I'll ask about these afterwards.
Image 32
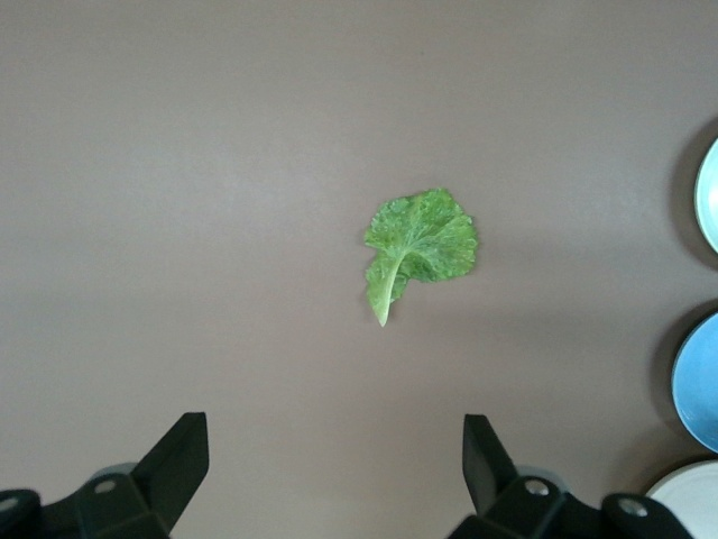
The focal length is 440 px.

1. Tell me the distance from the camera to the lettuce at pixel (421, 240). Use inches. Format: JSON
{"answer_in": 20.2}
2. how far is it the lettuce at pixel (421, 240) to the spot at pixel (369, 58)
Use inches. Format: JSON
{"answer_in": 8.7}
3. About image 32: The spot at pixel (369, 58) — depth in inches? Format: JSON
{"answer_in": 19.8}
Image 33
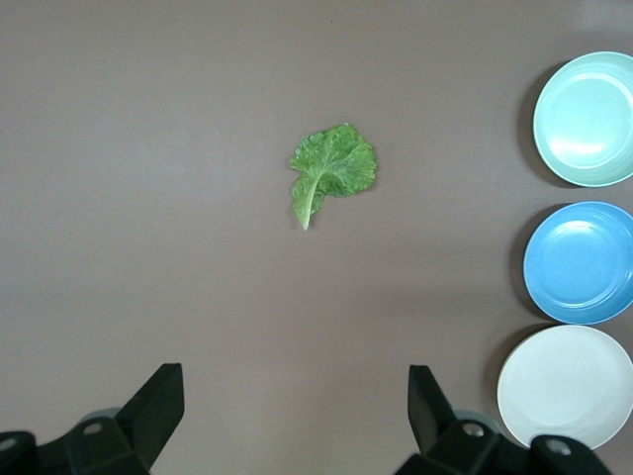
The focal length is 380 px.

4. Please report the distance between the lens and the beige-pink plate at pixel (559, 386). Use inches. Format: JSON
{"answer_in": 25.1}
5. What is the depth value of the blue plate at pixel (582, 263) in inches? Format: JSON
{"answer_in": 24.1}
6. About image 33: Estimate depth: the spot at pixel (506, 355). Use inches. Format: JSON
{"answer_in": 25.1}
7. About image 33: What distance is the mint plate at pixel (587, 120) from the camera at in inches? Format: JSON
{"answer_in": 23.2}
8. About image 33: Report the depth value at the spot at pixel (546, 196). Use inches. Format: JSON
{"answer_in": 24.0}
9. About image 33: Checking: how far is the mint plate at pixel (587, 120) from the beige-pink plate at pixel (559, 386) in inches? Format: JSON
{"answer_in": 17.1}
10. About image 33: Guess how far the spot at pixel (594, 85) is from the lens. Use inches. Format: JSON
{"answer_in": 23.0}
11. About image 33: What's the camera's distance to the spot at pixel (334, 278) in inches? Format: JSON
{"answer_in": 24.5}
